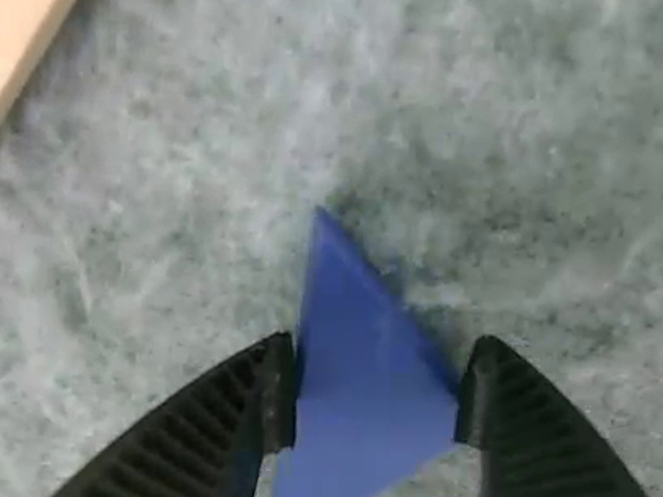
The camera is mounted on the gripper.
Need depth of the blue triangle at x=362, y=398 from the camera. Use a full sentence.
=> From where the picture was taken, the blue triangle at x=362, y=398 is about 4.8 inches away.
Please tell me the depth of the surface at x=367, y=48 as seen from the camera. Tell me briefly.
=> The scene depth at the surface at x=367, y=48 is 4.3 inches.
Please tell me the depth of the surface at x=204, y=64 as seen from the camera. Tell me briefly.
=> The depth of the surface at x=204, y=64 is 4.4 inches.
